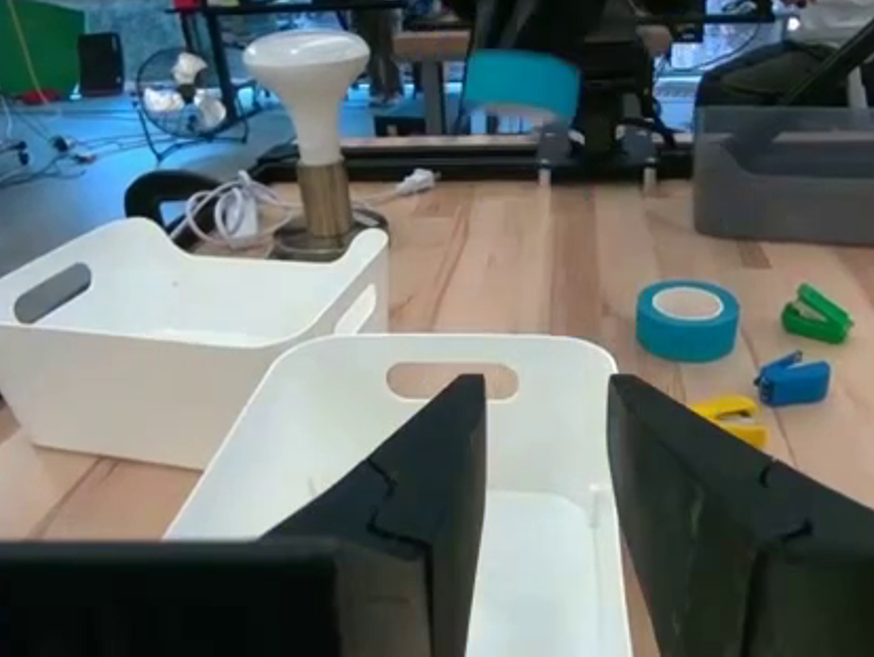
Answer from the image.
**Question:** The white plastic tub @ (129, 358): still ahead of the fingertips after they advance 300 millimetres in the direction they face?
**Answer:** No

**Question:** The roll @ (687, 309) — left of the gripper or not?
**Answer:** No

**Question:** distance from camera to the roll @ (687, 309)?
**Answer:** About 421 millimetres.

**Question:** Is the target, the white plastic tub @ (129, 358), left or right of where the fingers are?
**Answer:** Hmm, left.

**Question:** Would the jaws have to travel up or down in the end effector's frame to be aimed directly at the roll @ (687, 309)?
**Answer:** In the gripper frame, pointing straight at the roll @ (687, 309) requires the gripper to move down.

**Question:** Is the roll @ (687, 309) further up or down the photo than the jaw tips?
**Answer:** The roll @ (687, 309) is further up in the photo.

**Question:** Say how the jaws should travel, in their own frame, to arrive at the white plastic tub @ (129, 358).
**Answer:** The gripper should go 172 millimetres to the left, 80 millimetres down and 179 millimetres forward.

